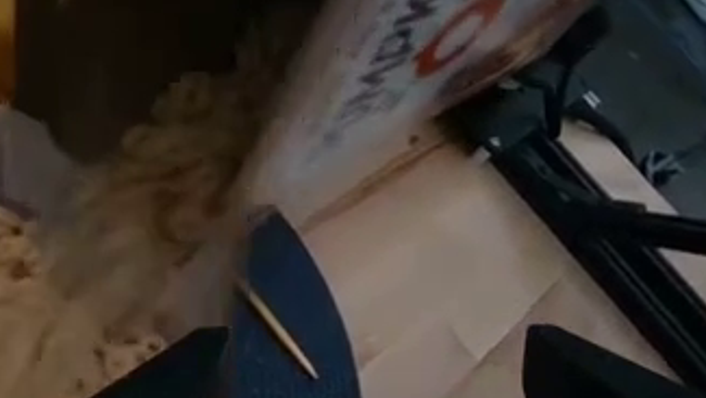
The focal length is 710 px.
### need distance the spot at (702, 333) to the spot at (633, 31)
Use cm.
270.5 cm

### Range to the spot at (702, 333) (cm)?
58.0 cm

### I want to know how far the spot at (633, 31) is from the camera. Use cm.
300.8 cm

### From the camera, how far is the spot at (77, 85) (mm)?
190 mm

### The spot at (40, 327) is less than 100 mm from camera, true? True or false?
false

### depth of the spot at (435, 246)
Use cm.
49.9 cm

